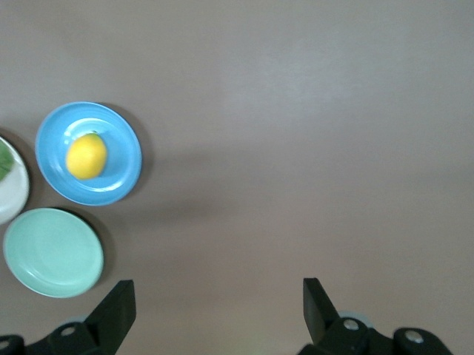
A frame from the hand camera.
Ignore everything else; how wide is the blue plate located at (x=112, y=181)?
0.201 m
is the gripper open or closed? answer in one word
open
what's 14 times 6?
it's 84
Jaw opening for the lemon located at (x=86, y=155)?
0.079 m
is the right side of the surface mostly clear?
yes, apart from the gripper finger it's clear.
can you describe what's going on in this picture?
a few round plates sit on the left side of a plain greyish-beige surface, and a lemon rests on the blue one. a white plate with something green on it is partly cut off at the left edge, and there's an empty mint green plate below. two black gripper fingers reach in from the bottom.
